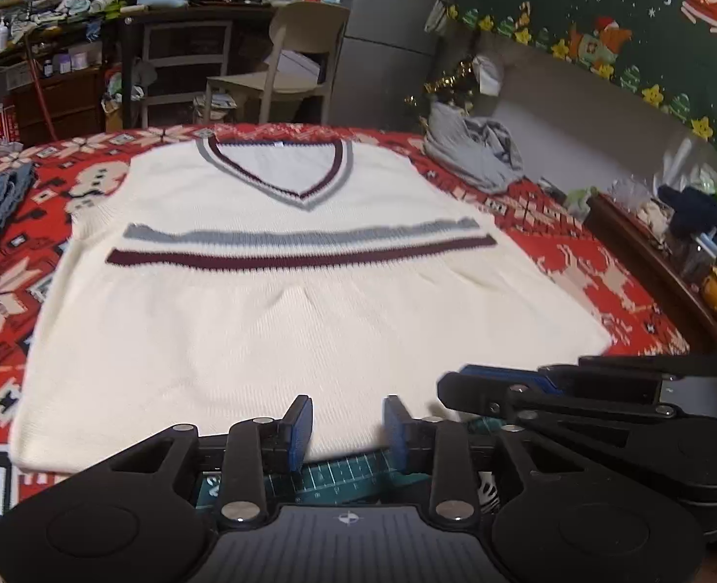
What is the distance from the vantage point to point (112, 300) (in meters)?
0.194

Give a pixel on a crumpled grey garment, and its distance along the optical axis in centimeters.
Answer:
(472,150), 53.4 centimeters

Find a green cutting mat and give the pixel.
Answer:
(345,473)

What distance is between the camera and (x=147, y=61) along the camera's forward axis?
1.303 metres

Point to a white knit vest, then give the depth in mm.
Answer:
(301, 321), 220 mm

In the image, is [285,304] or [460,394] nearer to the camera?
[460,394]

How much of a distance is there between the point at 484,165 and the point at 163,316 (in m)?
0.498

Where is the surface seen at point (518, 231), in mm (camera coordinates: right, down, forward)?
(198, -77, 416)

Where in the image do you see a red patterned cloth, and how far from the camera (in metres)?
(570, 253), 0.419 metres

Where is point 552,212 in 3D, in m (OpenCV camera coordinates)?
(0.310, -0.132, 0.515)

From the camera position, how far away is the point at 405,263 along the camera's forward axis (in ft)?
0.936

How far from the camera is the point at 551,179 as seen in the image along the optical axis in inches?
48.38

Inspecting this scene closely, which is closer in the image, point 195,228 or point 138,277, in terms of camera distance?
point 138,277

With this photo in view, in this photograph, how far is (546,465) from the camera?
0.078 meters

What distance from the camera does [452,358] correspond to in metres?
0.226

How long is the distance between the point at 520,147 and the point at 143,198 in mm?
1455

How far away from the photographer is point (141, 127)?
5.050ft

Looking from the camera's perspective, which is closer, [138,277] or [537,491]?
[537,491]

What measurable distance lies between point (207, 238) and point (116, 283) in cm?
7.8

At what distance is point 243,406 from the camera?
6.64 inches

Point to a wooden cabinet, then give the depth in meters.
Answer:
(653,272), 0.621 meters

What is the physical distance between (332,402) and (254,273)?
10.7cm
